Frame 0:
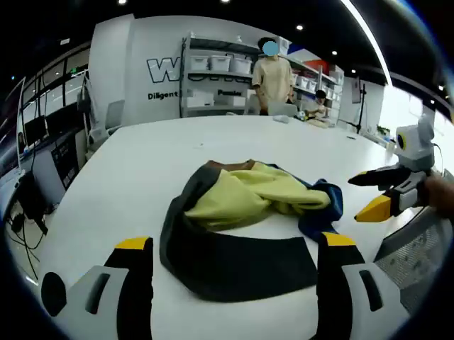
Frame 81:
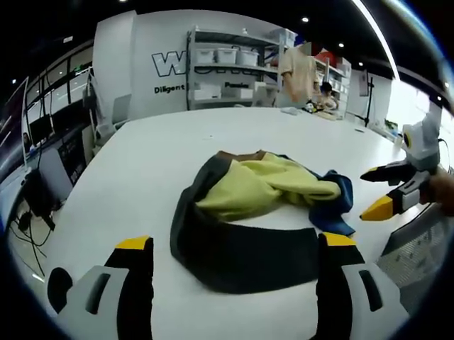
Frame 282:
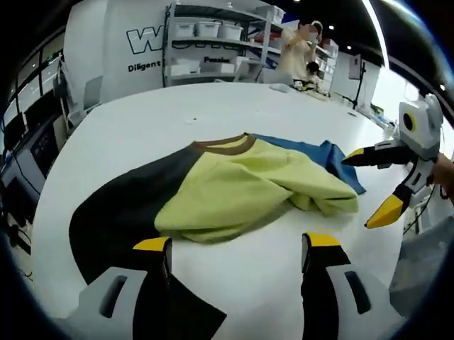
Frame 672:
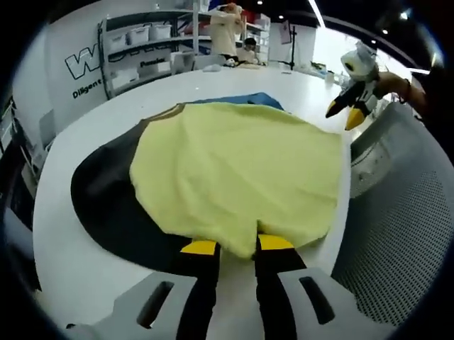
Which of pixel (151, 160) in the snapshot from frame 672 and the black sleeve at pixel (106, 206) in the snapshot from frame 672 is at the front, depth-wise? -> black sleeve at pixel (106, 206) in the snapshot from frame 672
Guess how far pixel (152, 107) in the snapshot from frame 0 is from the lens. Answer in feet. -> 7
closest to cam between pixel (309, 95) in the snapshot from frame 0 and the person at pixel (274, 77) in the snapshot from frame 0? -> person at pixel (274, 77) in the snapshot from frame 0
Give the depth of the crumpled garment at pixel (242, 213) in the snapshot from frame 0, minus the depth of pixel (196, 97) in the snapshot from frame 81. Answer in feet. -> -6
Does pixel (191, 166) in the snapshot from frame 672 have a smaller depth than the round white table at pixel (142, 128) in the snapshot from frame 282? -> Yes
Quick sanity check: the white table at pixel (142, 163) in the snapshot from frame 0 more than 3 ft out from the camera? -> No
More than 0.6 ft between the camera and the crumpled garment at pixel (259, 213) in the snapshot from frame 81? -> Yes
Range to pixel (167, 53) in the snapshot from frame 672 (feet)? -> 7
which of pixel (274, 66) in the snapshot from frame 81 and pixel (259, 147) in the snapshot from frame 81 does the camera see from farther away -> pixel (274, 66) in the snapshot from frame 81
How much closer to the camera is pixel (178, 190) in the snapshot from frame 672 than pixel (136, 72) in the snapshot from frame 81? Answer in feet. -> 5
